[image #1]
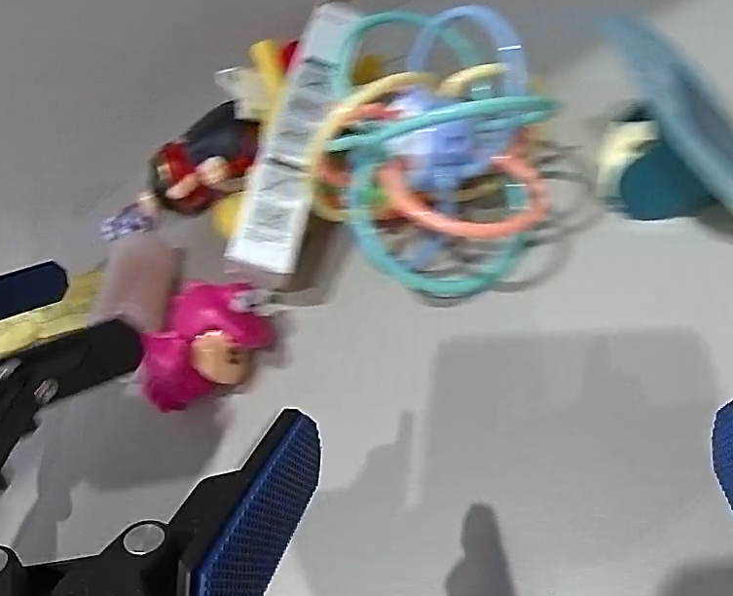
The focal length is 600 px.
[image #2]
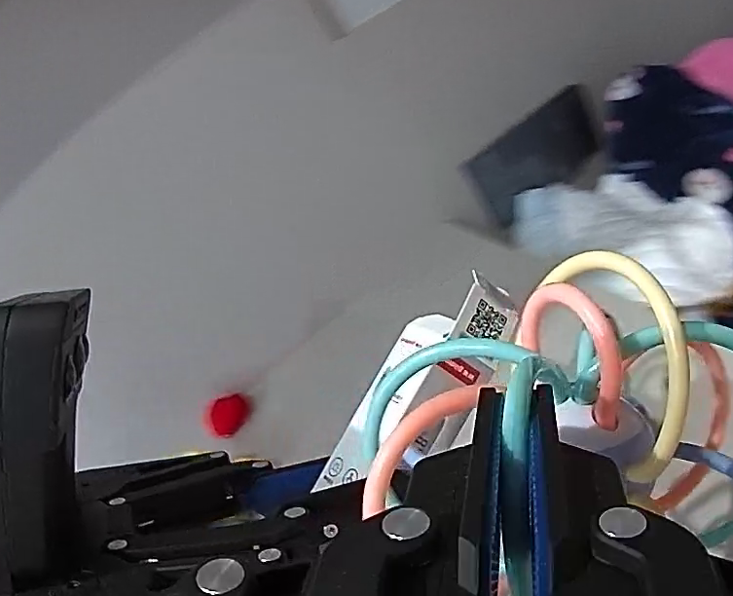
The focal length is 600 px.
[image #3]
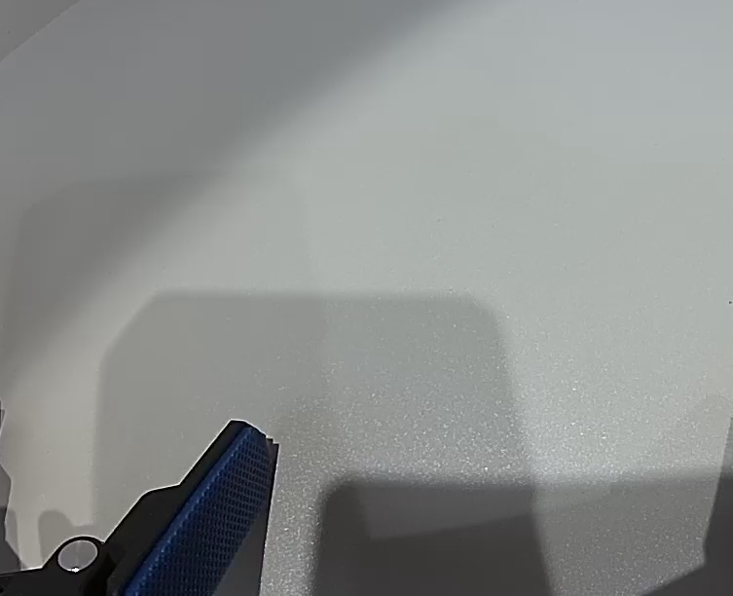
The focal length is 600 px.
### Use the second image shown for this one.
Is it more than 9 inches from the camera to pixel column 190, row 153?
Yes

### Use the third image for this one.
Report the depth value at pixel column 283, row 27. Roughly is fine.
Roughly 8 inches

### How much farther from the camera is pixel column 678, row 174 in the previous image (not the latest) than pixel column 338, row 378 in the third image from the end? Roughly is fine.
10 inches

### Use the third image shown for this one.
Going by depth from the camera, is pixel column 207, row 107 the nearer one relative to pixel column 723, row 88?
No

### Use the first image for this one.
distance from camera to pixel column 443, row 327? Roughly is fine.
Roughly 9 inches

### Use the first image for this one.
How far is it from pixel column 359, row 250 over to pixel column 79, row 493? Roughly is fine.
Roughly 7 inches

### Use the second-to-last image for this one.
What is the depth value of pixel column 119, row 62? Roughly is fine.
Roughly 18 inches

